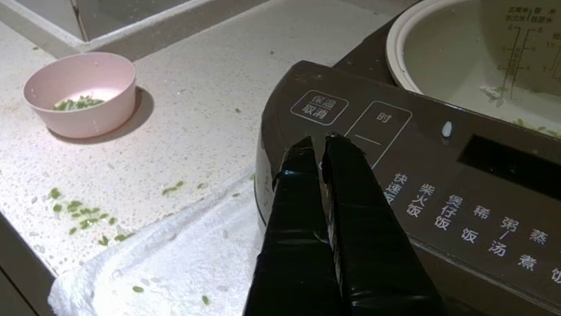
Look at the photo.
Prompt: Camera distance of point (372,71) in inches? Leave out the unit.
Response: 11.1

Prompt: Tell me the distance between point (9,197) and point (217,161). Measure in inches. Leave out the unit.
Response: 8.0

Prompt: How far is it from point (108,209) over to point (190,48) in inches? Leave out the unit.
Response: 12.2

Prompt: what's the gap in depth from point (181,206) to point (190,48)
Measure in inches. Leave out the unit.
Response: 9.0

